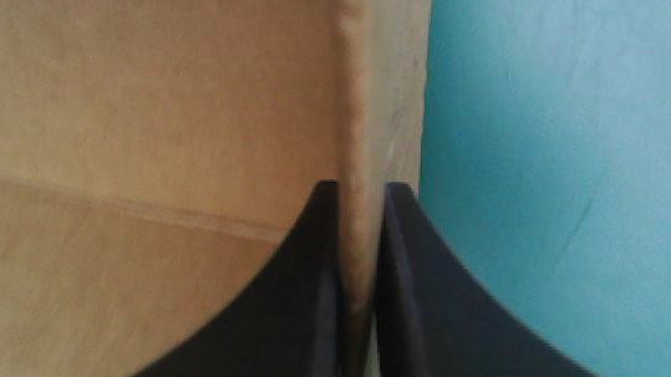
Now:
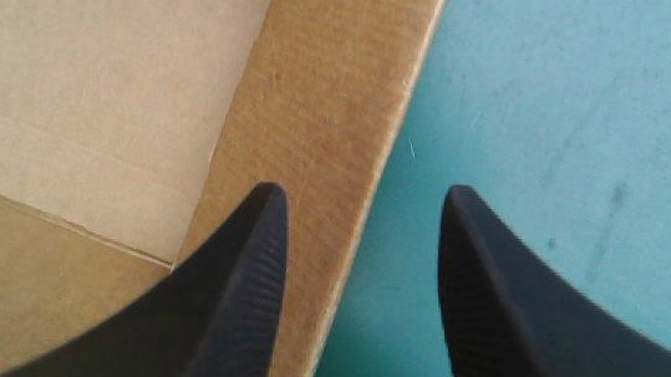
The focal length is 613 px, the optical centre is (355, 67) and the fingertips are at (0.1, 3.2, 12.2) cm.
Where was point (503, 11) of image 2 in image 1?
out of view
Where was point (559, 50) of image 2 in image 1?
out of view
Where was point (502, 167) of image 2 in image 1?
[631, 93]
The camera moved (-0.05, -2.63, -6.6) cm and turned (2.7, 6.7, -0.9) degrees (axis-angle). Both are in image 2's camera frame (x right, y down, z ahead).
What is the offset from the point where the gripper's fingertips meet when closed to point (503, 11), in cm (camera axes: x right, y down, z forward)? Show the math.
Same point in image 1: out of view, so can't triangulate
Depth ≈ 28.8 cm
Right of the camera = (x − centre x) × depth / focal length = (503 − 355) × 28.8 / 613 = 7.0 cm
Down from the camera = (y − centre y) × depth / focal length = (11 − 67) × 28.8 / 613 = -2.6 cm
From the fingertips = (right, down, depth) − fingertips = (7.0, -2.6, 28.8) − (0.1, 3.2, 12.2) = (6.9, -5.8, 16.6) cm
Would closing now pinch that exact spot? no
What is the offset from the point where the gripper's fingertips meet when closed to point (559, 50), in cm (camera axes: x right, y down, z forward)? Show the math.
Same point in image 1: out of view, so can't triangulate
Depth ≈ 28.5 cm
Right of the camera = (x − centre x) × depth / focal length = (559 − 355) × 28.5 / 613 = 9.5 cm
Down from the camera = (y − centre y) × depth / focal length = (50 − 67) × 28.5 / 613 = -0.8 cm
From the fingertips = (right, down, depth) − fingertips = (9.5, -0.8, 28.5) − (0.1, 3.2, 12.2) = (9.4, -4.0, 16.3) cm
Would closing now pinch that exact spot? no
